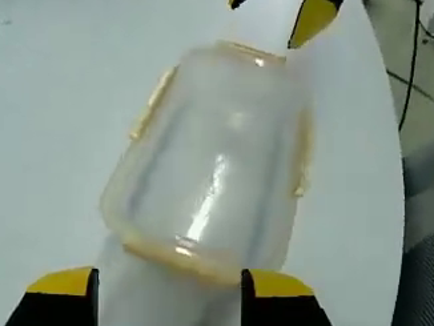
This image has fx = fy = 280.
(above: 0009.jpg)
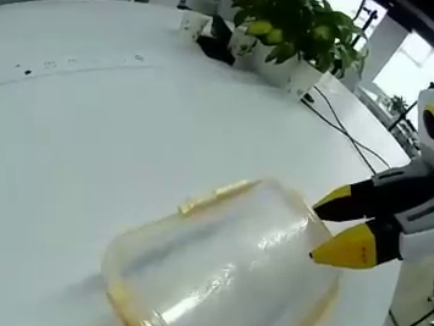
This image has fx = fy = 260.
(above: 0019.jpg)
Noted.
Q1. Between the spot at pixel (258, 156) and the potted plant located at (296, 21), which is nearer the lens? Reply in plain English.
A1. In the depth comparison of the potted plant located at (296, 21) and the spot at pixel (258, 156), the closer one is the spot at pixel (258, 156).

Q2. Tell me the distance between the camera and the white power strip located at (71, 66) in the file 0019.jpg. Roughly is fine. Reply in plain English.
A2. The distance between the camera and the white power strip located at (71, 66) in the file 0019.jpg comes out to 14 inches.

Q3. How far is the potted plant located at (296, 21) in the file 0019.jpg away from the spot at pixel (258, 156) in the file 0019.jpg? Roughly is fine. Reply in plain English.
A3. A straight line from the potted plant located at (296, 21) in the file 0019.jpg to the spot at pixel (258, 156) in the file 0019.jpg would be 16 inches long.

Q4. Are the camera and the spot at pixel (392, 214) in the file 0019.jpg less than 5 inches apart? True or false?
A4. false

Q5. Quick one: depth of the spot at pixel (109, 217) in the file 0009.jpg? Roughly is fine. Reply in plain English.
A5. The spot at pixel (109, 217) in the file 0009.jpg has a depth from the camera of 8 inches.

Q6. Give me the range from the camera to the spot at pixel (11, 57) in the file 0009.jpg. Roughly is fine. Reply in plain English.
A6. In camera coordinates, the spot at pixel (11, 57) in the file 0009.jpg has a depth of 11 inches.

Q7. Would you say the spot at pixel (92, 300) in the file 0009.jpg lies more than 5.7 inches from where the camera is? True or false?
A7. false

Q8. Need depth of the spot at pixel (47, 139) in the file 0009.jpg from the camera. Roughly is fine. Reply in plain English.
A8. The range from the camera to the spot at pixel (47, 139) in the file 0009.jpg is 9 inches.

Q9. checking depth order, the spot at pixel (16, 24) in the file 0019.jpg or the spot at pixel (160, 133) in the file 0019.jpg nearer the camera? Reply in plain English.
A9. Comparing how far the spot at pixel (16, 24) in the file 0019.jpg and the spot at pixel (160, 133) in the file 0019.jpg are from the camera, the nearer is the spot at pixel (160, 133) in the file 0019.jpg.

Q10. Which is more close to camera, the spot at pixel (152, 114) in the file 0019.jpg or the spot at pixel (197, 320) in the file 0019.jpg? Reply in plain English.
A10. Comparing the spot at pixel (152, 114) in the file 0019.jpg with the spot at pixel (197, 320) in the file 0019.jpg, the nearer to the camera is the spot at pixel (197, 320) in the file 0019.jpg.

